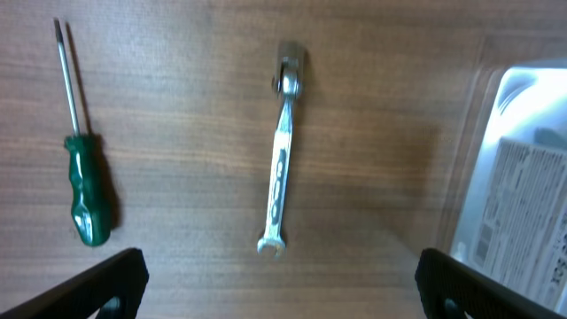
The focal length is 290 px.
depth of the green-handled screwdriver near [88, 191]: 0.177 metres
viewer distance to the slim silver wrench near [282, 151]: 0.175 metres
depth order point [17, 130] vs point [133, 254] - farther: point [17, 130]
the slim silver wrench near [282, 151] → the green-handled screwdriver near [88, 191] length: 0.123 metres
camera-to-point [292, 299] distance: 0.220 metres
